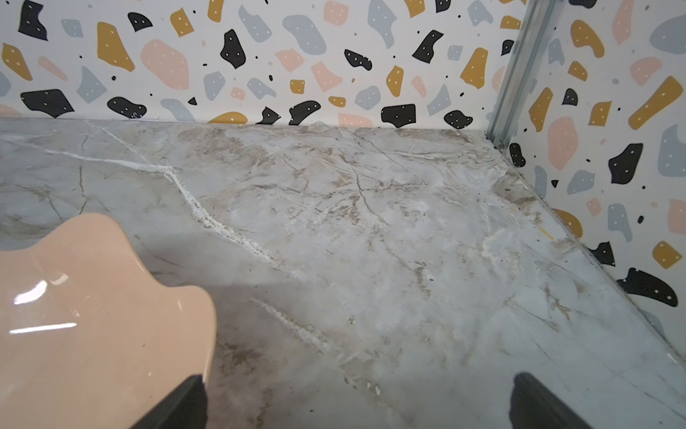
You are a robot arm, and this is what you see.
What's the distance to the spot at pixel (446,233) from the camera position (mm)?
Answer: About 291 mm.
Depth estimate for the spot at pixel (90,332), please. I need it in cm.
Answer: Its depth is about 18.2 cm.
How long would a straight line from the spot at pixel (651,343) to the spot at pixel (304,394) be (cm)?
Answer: About 24.7 cm apart.
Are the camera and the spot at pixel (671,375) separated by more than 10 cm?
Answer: Yes
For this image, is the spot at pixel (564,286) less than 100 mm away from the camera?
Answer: No
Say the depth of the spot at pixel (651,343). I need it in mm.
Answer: The depth is 213 mm.
